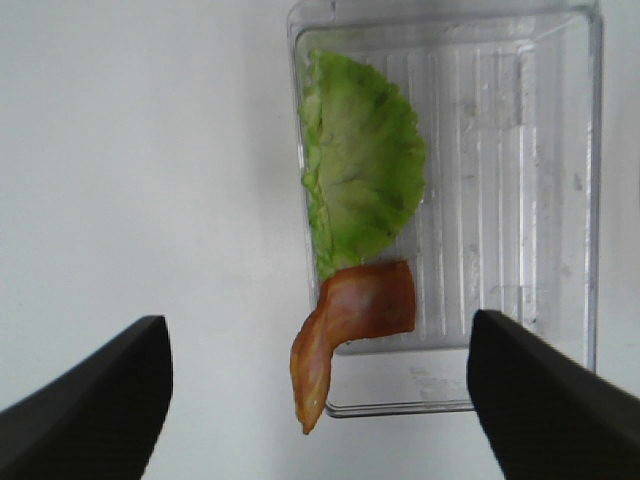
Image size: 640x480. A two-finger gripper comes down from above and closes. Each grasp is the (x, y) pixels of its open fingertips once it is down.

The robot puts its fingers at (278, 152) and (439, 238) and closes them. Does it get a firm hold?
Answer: Yes

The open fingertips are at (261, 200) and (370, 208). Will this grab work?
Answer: Yes

